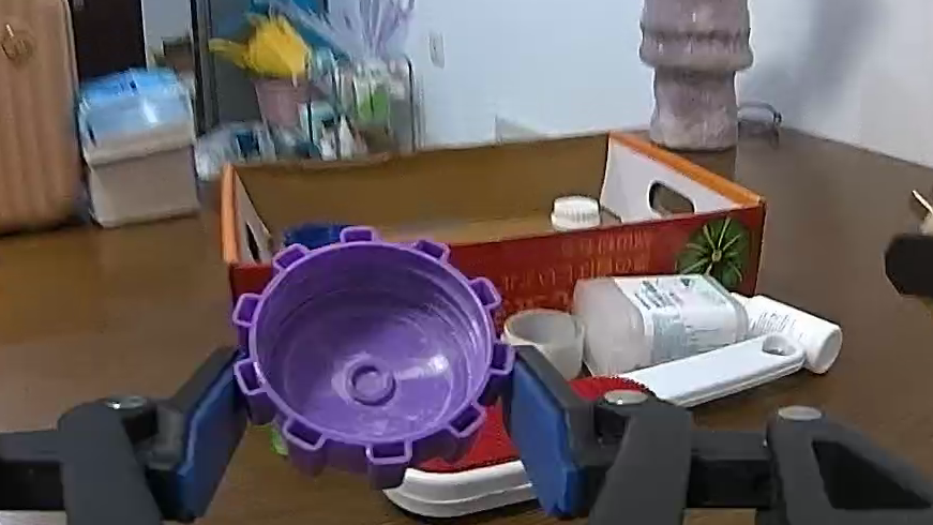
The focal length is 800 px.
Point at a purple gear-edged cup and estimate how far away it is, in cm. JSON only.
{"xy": [373, 355], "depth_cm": 14.6}
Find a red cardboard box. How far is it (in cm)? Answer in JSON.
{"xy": [486, 200], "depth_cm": 65.6}
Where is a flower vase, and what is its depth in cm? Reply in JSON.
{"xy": [694, 21], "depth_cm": 82.0}
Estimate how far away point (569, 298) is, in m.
0.441
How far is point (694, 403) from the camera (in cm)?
34.9
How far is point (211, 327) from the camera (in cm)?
49.3
